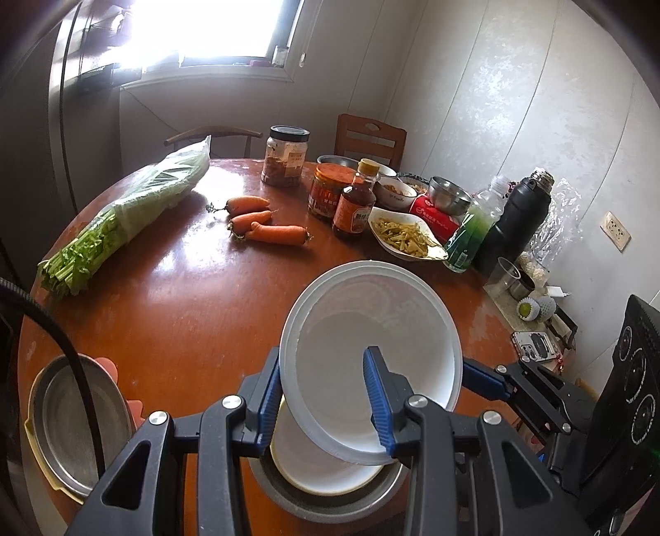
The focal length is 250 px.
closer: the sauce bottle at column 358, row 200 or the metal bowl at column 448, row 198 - The sauce bottle.
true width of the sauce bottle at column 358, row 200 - 5.8 centimeters.
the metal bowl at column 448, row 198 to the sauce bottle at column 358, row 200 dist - 24.4 centimeters.
